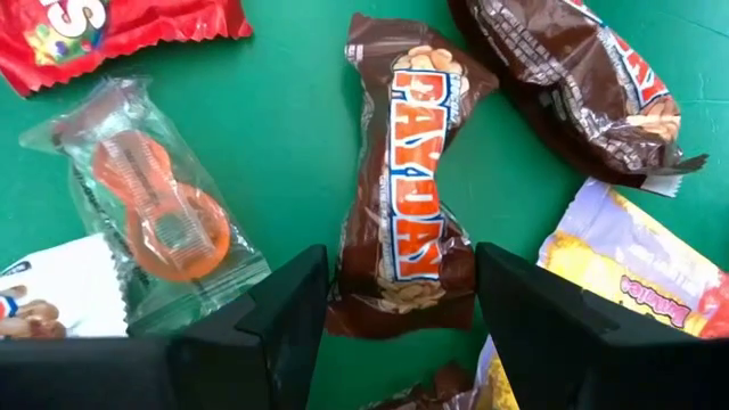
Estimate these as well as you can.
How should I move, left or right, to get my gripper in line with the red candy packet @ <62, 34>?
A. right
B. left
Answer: B
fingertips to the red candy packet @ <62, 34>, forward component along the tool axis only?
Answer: 18mm.
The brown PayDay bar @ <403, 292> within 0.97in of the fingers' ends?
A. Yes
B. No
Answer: A
